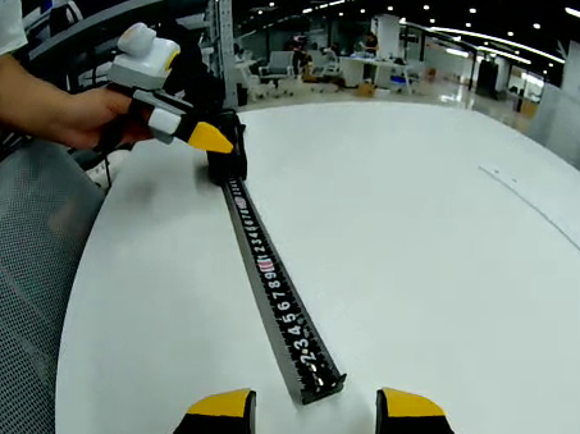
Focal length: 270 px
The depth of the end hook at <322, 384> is 119 mm.
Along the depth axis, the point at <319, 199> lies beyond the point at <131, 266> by 71 mm.
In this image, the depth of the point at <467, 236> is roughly 221 mm.
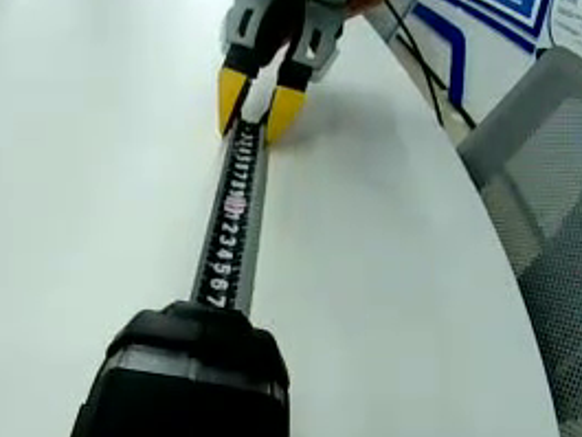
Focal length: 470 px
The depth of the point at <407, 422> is 184 mm.
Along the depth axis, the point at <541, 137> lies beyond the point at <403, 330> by 159 mm.
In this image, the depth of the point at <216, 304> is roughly 198 mm.
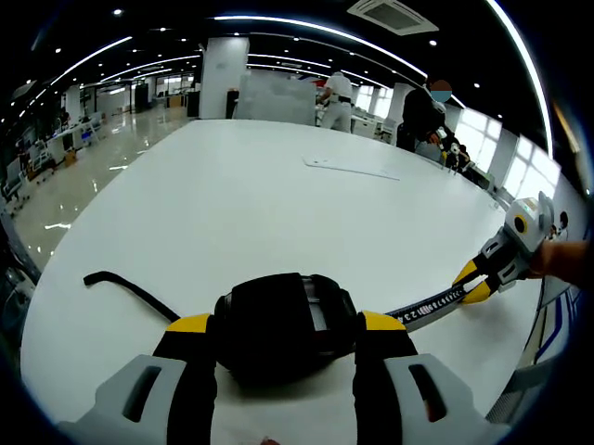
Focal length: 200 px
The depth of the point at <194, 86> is 3526 mm.
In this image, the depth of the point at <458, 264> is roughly 256 mm.
